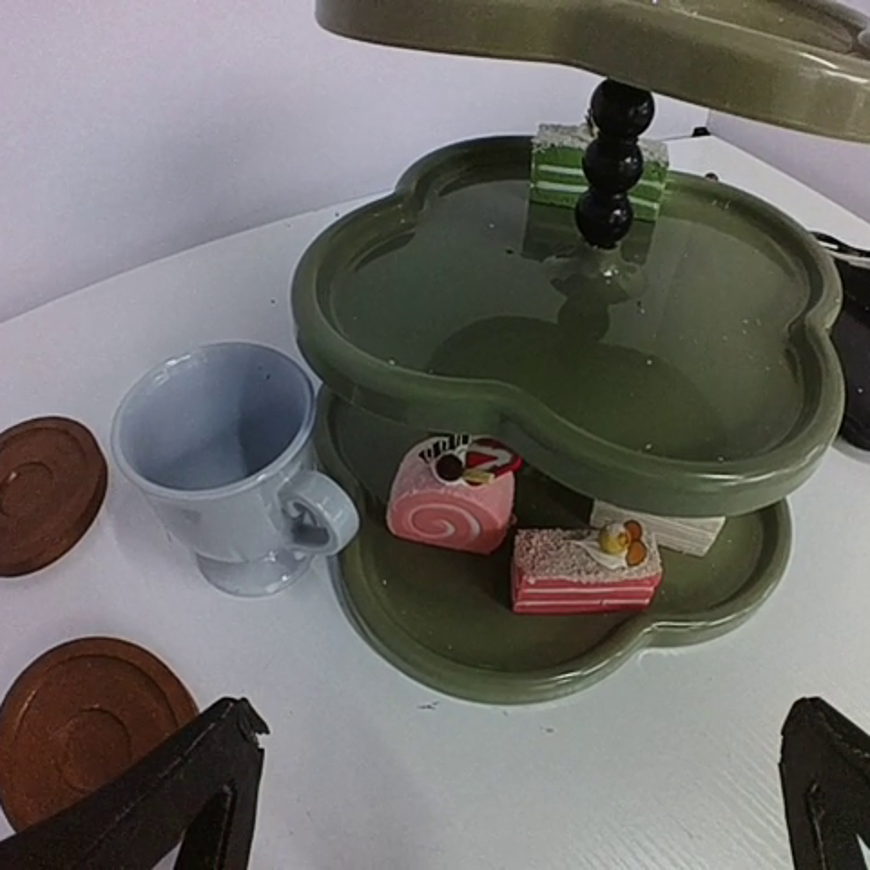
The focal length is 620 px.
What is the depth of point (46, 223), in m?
0.37
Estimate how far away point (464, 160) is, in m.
0.30
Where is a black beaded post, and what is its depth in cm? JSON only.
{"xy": [611, 164], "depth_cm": 20.9}
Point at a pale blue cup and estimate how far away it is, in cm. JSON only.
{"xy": [216, 454], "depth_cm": 27.2}
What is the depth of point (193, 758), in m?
0.07
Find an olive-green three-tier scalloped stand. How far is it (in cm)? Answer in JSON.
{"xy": [562, 345], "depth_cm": 21.9}
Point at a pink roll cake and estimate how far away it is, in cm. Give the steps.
Position in the image: (457, 499)
Edges: (392, 481), (514, 501)
Span in pixels = √((514 − 392)² + (501 − 481)²) = 124 px
Physical span ≈ 5.8 cm
Depth = focal length × physical span / span in pixels = 620 × 5.8 / 124 = 29.0 cm
